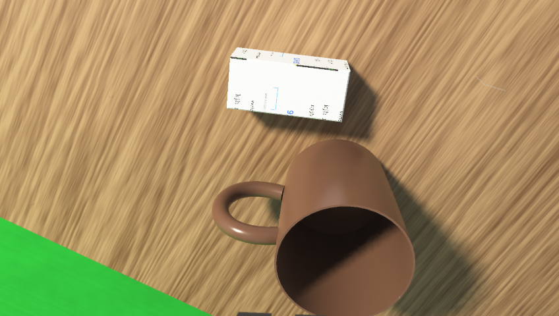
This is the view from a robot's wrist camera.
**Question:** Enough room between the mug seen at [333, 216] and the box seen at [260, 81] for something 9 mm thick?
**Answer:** yes

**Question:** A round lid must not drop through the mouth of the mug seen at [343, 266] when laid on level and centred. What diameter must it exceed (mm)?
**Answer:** 69

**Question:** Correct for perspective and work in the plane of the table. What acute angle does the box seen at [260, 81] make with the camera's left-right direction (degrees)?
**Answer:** 6

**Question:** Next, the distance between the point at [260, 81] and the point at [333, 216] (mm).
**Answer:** 110

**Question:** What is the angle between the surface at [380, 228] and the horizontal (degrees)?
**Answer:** 88

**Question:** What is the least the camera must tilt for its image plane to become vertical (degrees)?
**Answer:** 67

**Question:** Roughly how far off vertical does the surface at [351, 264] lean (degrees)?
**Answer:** 1

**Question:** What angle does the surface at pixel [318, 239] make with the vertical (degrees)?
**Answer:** 2

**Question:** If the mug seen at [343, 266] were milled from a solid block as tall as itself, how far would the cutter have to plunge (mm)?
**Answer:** 83

